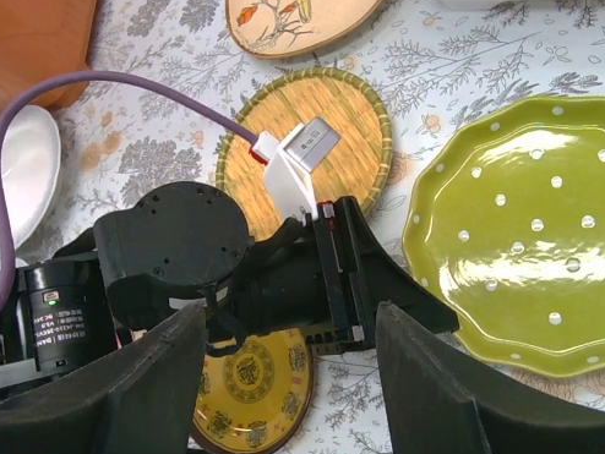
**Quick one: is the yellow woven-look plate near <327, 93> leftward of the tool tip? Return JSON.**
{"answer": false}

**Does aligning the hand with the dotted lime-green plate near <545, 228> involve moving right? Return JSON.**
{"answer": true}

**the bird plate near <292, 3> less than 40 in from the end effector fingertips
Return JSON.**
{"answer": true}

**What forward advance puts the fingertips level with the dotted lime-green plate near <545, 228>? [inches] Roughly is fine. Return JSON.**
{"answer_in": 6}

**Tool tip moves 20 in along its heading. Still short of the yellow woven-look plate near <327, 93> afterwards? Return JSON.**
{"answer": false}

